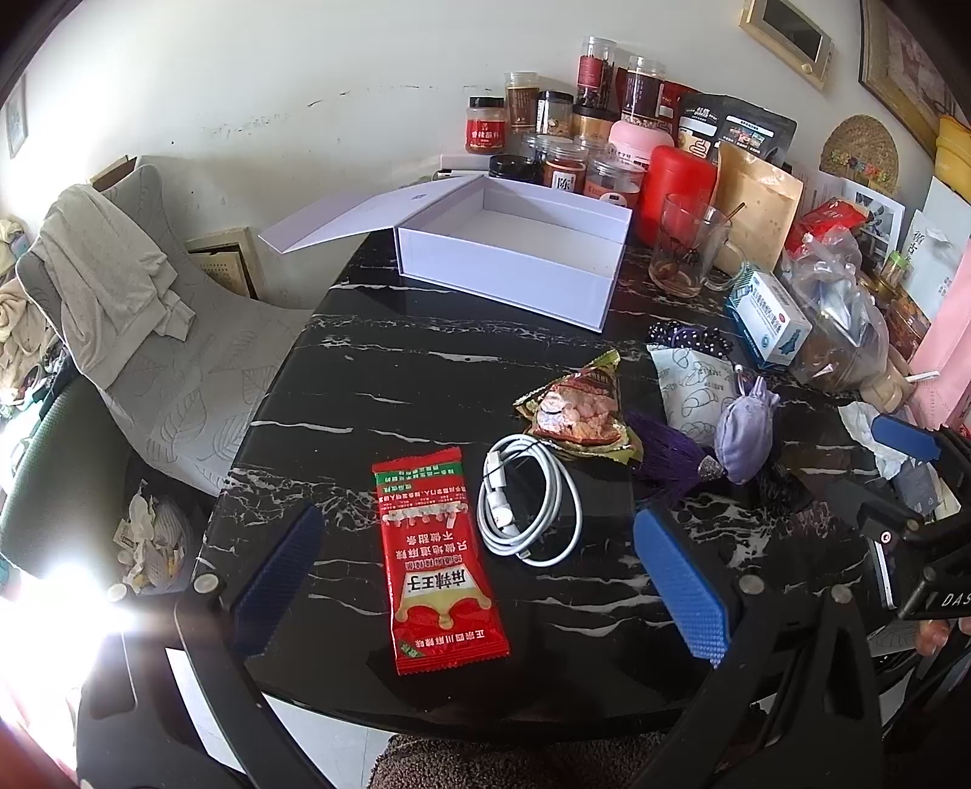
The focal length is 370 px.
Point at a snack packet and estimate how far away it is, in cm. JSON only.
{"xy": [575, 412], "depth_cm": 21.5}
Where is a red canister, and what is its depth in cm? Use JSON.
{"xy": [675, 171], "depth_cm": 38.8}
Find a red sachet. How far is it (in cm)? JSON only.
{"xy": [443, 606], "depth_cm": 17.8}
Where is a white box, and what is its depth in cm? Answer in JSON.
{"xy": [497, 261], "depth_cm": 33.9}
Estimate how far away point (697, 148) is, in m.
0.423
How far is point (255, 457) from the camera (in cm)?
24.3
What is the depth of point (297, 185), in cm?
66.6
